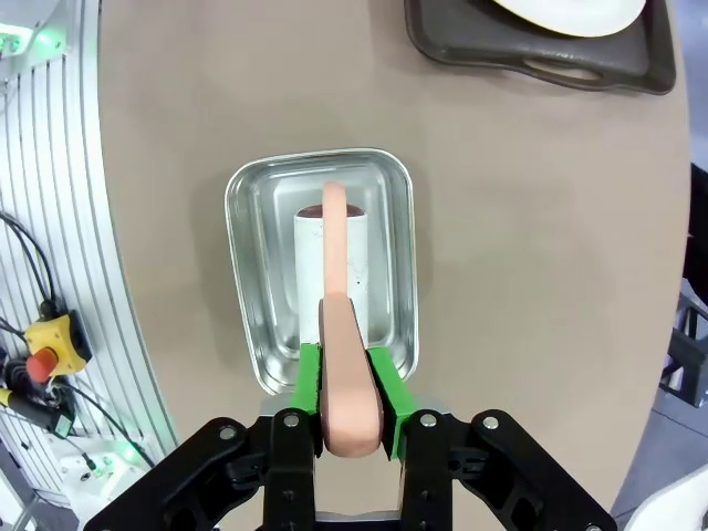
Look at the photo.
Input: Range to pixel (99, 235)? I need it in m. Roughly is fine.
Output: 0.45 m.
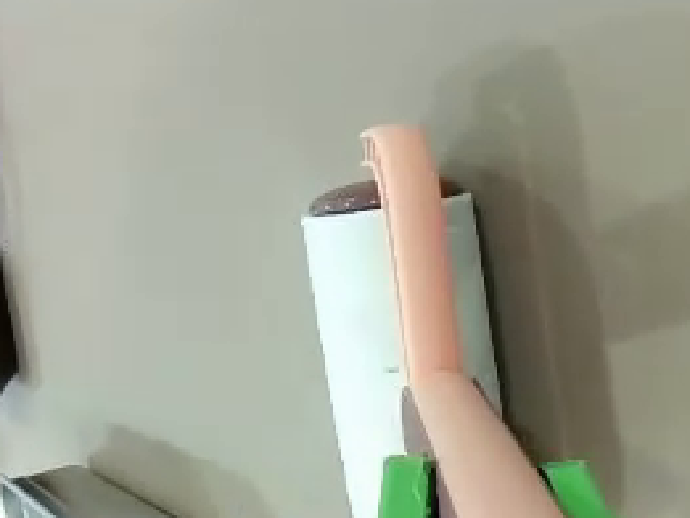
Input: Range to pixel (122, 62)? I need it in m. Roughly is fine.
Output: 0.42 m.
